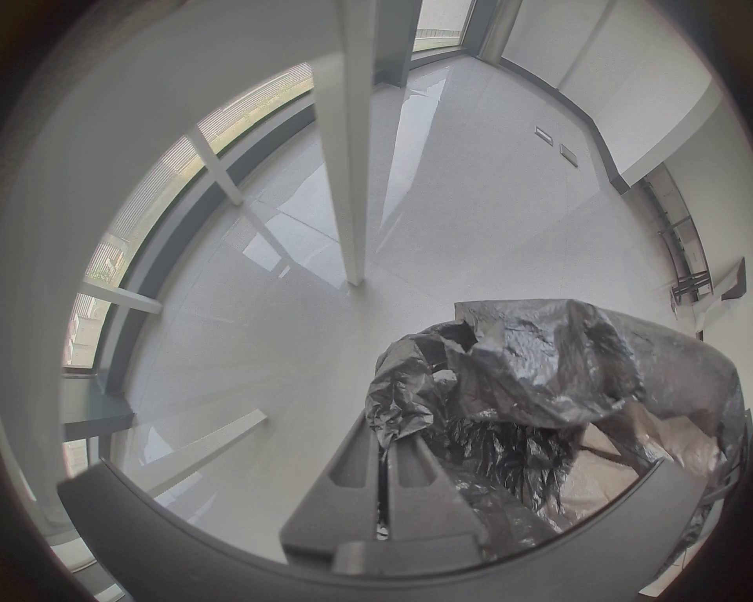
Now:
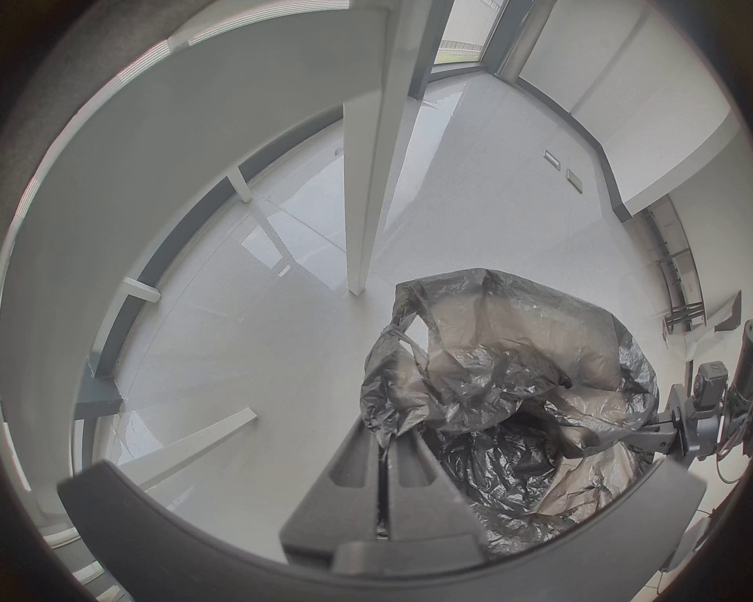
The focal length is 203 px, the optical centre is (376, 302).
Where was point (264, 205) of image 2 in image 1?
[256, 207]
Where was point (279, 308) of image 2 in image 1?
[281, 307]
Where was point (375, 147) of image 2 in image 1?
[353, 124]
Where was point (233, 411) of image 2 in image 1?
[244, 415]
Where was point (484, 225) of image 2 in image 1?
[482, 206]
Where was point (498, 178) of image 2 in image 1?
[492, 158]
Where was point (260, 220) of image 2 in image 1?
[254, 222]
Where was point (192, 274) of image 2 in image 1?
[193, 283]
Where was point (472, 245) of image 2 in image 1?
[471, 227]
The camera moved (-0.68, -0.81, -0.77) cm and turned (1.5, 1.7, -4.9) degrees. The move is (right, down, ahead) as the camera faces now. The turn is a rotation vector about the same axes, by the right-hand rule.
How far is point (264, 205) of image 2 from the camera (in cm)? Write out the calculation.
In image 1: (256, 207)
Lens distortion: too large to triangulate
Estimated depth ≈ 43.6 cm
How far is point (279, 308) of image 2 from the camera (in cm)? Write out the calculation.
In image 1: (281, 307)
Lens distortion: small
Without the rotation = (281, 307) rotated by (-1.5, -1.7, 4.9) degrees = (273, 304)
Disparity in x = 273 − 279 = -6 px, too small to triangulate
Estimated depth ≈ 38.6 cm
